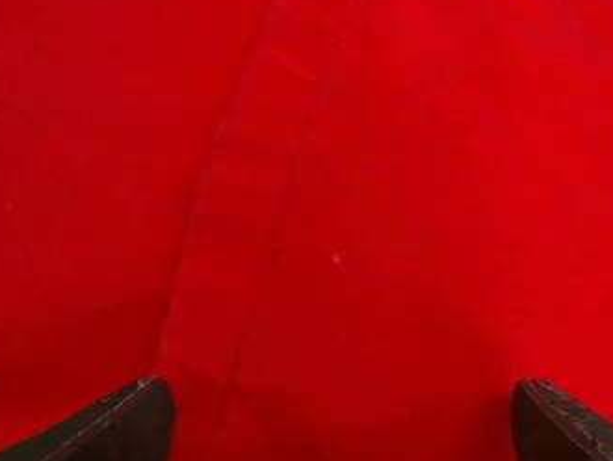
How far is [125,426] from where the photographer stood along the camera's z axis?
0.408 ft

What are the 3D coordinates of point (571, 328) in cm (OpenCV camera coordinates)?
(6.1, 2.2, 16.3)

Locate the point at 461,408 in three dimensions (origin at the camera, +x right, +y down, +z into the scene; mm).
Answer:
(34, 39, 155)

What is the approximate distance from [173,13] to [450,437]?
118 mm

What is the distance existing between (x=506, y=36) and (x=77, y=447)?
13.8 centimetres

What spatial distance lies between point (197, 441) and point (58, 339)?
38 millimetres

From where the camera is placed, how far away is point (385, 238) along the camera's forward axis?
16.5 centimetres

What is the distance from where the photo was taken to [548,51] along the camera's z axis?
18.3cm

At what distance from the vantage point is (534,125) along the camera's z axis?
17.6 centimetres

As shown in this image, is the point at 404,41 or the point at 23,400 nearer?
the point at 23,400

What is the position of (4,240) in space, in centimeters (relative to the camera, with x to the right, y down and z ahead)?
(-6.6, 0.3, 16.5)

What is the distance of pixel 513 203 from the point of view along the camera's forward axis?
0.557 feet

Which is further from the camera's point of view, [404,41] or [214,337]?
[404,41]

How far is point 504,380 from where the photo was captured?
0.158 metres

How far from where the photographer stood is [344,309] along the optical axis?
0.523ft

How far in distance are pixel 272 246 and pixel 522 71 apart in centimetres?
7.6

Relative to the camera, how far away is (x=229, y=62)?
179mm

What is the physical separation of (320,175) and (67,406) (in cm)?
7.5

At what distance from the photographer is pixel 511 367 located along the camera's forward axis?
158 mm

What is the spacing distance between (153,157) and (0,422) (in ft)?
0.218
